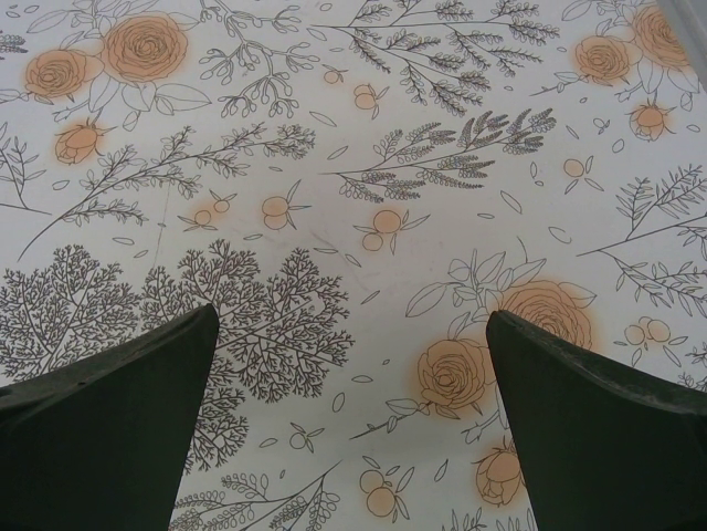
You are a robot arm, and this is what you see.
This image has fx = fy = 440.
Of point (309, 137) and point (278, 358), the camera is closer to point (278, 358).
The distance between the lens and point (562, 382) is 10 cm.
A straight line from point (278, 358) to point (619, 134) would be 18 cm long.
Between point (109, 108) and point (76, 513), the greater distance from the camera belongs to point (109, 108).
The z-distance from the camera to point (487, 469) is 16 cm.
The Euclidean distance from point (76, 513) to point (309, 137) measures 16 cm.
